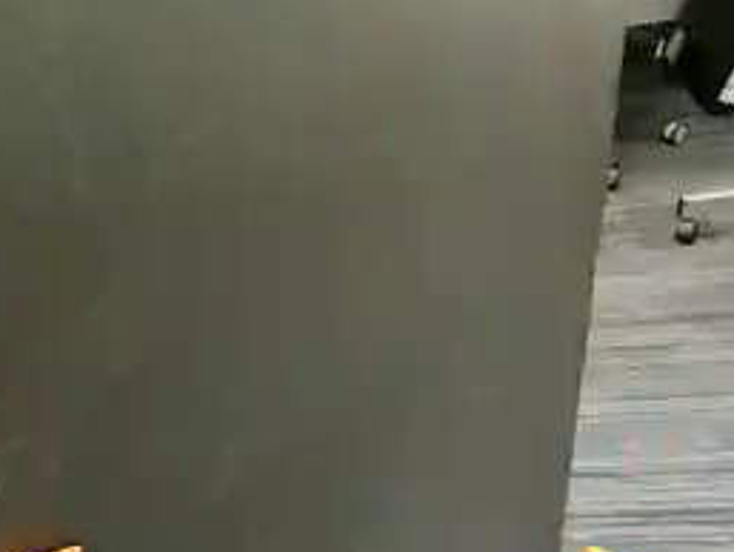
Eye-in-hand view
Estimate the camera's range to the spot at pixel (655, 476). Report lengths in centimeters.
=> The depth is 126.0 cm.
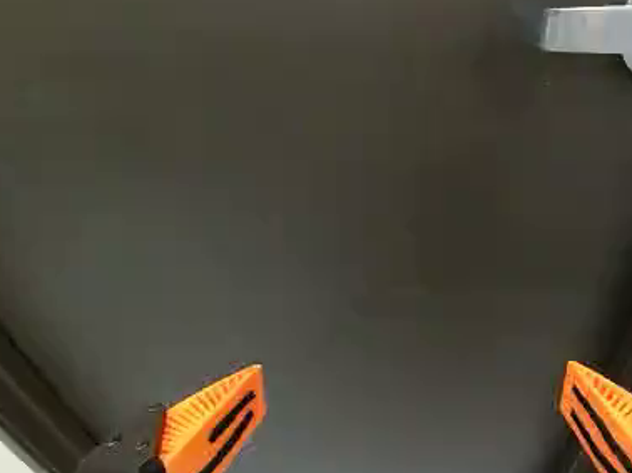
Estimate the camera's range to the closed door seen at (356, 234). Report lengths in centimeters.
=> The depth is 44.9 cm.
